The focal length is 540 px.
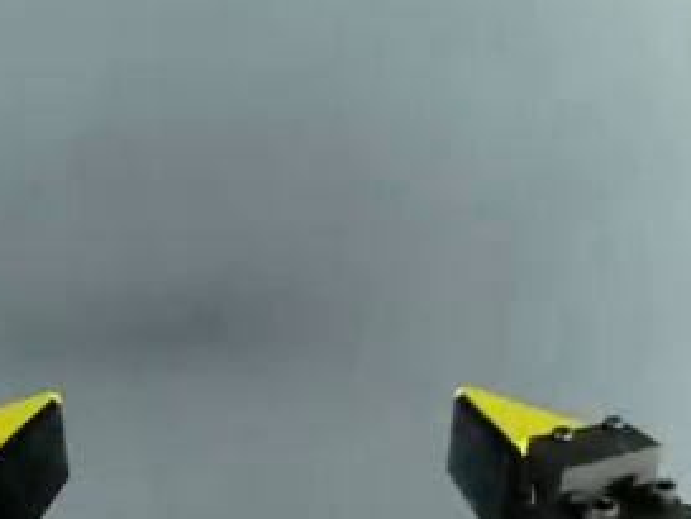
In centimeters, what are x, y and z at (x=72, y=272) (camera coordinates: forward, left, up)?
(21.9, 12.2, -0.8)

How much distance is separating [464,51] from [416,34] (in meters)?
0.027

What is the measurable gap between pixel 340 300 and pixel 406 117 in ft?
0.299

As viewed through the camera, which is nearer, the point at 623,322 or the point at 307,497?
the point at 307,497

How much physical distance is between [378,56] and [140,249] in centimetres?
14.4

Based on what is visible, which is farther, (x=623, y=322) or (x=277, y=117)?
(x=623, y=322)

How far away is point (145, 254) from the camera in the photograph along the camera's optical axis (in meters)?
0.226

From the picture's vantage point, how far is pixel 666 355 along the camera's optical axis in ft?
0.941

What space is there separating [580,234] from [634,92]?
9.7 cm

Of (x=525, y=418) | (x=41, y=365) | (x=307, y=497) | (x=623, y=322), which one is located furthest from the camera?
(x=623, y=322)

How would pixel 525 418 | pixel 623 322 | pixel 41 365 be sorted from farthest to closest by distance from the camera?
pixel 623 322 → pixel 41 365 → pixel 525 418

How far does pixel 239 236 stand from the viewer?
0.768ft

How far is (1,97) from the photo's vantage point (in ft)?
0.684

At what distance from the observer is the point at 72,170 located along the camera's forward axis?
8.57 inches

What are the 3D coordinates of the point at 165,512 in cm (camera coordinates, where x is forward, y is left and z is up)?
(22.9, 8.1, -12.5)

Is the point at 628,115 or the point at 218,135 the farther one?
the point at 628,115

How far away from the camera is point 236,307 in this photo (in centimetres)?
23.4

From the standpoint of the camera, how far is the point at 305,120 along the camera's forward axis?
23.9cm

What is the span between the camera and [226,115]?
23.2cm

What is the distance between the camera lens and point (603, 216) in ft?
0.898

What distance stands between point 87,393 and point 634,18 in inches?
14.75

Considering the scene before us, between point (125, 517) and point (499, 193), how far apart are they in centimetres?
24.3

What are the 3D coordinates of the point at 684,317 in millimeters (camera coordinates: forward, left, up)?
(290, -216, -42)
